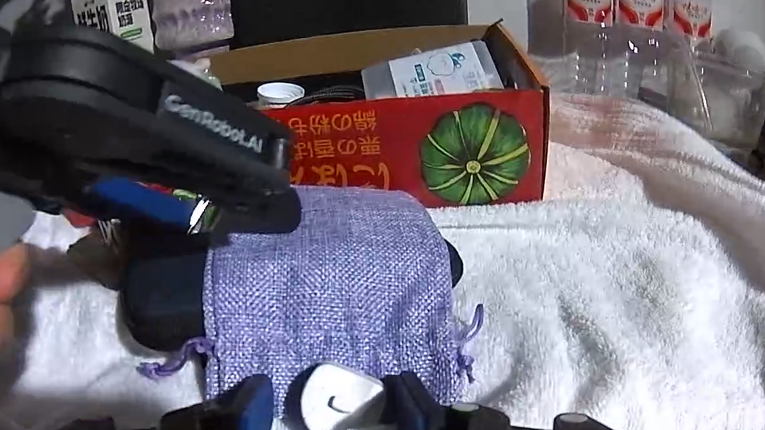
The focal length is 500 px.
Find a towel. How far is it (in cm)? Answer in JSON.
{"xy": [670, 298], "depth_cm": 18.6}
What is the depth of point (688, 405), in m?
0.137
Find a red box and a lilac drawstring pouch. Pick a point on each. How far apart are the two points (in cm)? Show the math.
Red box: pixel (461, 149), depth ~ 24.9 cm
Lilac drawstring pouch: pixel (357, 288), depth ~ 18.3 cm
Gap across the image ~ 9.0 cm
Depth gap = 24.9 - 18.3 = 6.6 cm
Straight-line distance = sqrt(gap across the image**2 + depth gap**2) = sqrt(9.0**2 + 6.6**2) = 11.2 cm
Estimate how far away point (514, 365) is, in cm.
16.3
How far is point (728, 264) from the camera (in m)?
0.195
